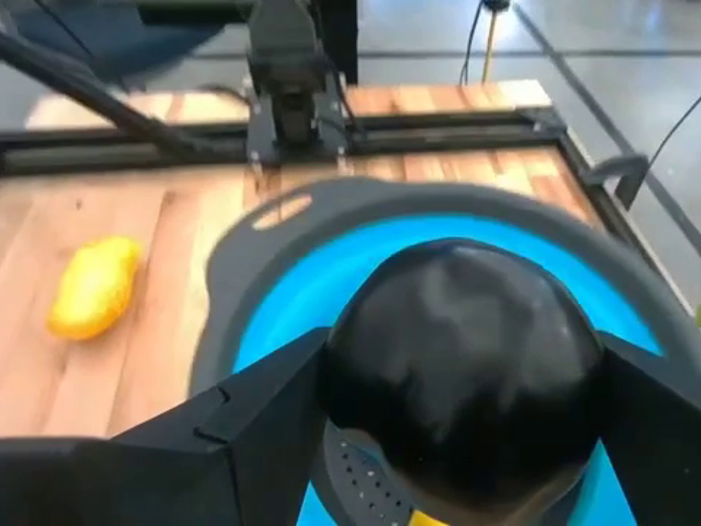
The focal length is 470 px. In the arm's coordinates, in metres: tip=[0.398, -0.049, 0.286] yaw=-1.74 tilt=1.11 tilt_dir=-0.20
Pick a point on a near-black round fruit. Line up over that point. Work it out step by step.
Near-black round fruit: at (462, 364)
Spot straight below the gripper: (467, 346)
Gap right in the picture ≈ -0.005 m
Gap up in the picture ≈ -0.018 m
Picture right, in the arm's axes = (cos(yaw), sin(yaw)) = (cos(-1.74), sin(-1.74)) = (-0.168, -0.986)
Picture up, in the arm's axes = (-sin(yaw), cos(yaw)) = (0.986, -0.168)
Move = gap right · picture right + gap up · picture up = -0.005 · (-0.168, -0.986) + (-0.018) · (0.986, -0.168) = (-0.017, 0.008) m
Target = tip + move = (0.398, -0.049) + (-0.017, 0.008) = (0.381, -0.041) m
Distance to move = √((-0.017)² + 0.008²) = 0.019 m
Lined up to begin with (within 0.02 m)? 0.019 < 0.02, so yes
